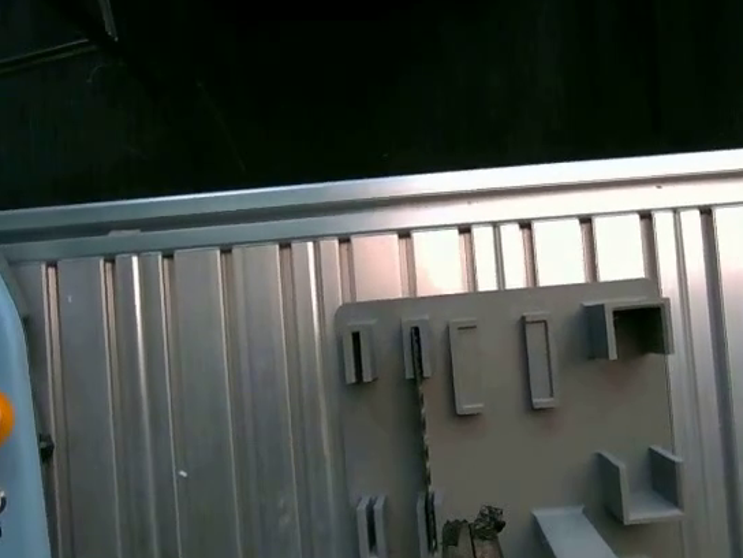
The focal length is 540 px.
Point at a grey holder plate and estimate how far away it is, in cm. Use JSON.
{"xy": [529, 456], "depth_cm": 34.5}
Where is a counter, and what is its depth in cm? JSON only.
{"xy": [202, 430], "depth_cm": 35.3}
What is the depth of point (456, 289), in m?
0.354
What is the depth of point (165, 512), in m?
0.351
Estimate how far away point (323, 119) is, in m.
1.170
